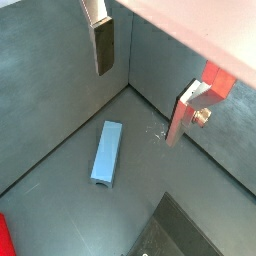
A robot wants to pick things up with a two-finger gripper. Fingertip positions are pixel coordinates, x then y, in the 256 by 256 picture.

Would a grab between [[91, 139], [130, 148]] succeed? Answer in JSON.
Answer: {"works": true}

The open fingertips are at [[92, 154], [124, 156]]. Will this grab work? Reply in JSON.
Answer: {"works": true}

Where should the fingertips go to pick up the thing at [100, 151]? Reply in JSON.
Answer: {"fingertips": [[94, 151], [122, 157]]}

